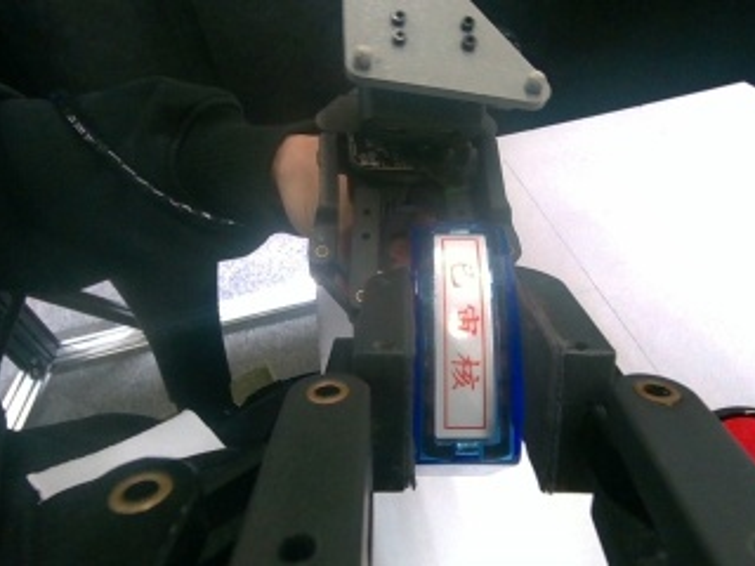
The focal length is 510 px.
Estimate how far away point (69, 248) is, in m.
0.311
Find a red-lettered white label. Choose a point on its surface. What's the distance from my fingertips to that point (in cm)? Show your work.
Where the fingertips would meet: at (454, 312), depth ≈ 11.2 cm
Red-lettered white label: at (461, 274), depth ≈ 8.8 cm
Ahead = object depth − fingertip depth = 8.8 − 11.2 = -2.4 cm
Right of the fingertips ≈ -0.1 cm
Down from the fingertips ≈ -0.8 cm
Distance = √(ahead² + right² + down²) = √((-2.4)² + (-0.1)² + (-0.8)²) = 2.5 cm
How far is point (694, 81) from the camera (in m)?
1.044
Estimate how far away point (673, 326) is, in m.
0.329
